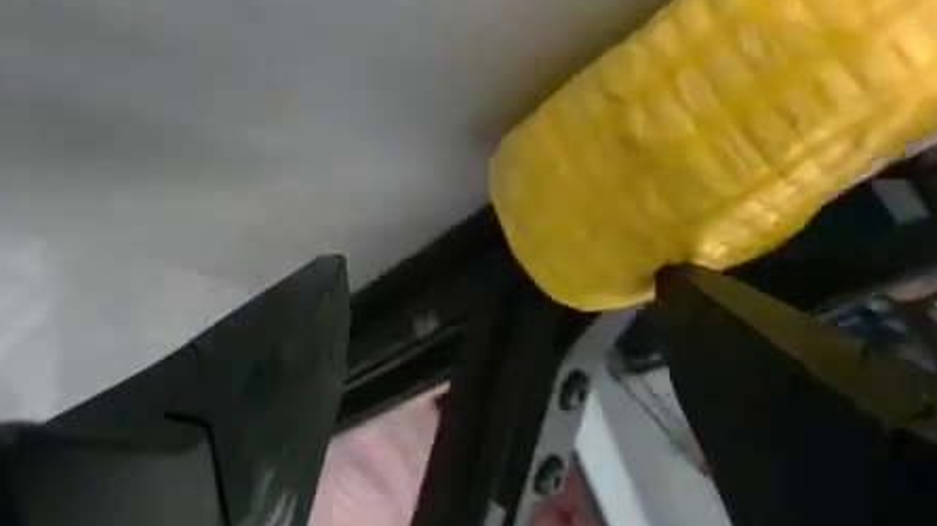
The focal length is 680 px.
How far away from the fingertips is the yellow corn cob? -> 62 mm
